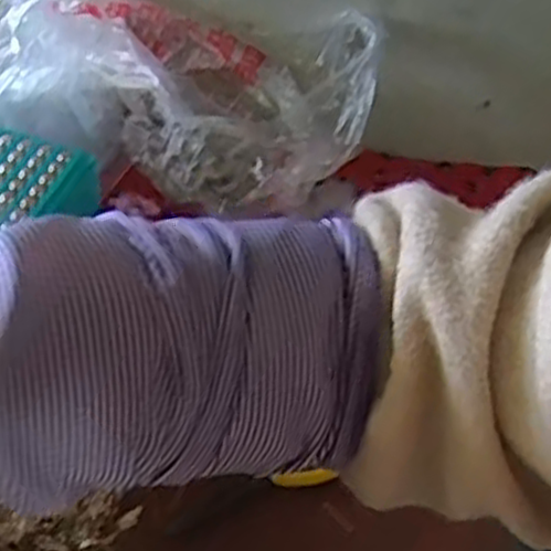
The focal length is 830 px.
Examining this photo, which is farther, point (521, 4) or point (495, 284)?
point (521, 4)

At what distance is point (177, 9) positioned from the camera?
0.620 meters

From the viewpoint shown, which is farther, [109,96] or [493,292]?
[109,96]

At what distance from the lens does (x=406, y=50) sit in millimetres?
590

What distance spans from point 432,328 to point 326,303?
40mm

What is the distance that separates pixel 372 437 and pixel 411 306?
53 mm

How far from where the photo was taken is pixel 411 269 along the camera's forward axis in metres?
0.284

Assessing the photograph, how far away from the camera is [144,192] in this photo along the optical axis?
638 mm

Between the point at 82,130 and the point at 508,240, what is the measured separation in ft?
1.440

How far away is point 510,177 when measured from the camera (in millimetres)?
646

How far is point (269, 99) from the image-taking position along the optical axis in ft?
2.079

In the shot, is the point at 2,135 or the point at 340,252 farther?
the point at 2,135

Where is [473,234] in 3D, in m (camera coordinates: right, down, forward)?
(0.069, -0.014, 0.286)

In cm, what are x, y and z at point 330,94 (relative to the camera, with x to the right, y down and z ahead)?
(3.9, -12.7, 58.1)

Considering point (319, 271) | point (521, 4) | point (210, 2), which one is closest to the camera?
point (319, 271)

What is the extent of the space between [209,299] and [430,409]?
3.31 inches

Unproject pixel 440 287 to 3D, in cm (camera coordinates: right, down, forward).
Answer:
(5.5, 0.4, 27.5)

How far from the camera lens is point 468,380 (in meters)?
0.271

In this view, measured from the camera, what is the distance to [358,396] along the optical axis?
302 mm

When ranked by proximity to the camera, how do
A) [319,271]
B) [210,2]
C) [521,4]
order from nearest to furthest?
[319,271] → [521,4] → [210,2]

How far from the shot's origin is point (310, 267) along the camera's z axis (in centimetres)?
29.9

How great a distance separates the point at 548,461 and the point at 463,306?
59mm

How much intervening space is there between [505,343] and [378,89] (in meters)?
0.373
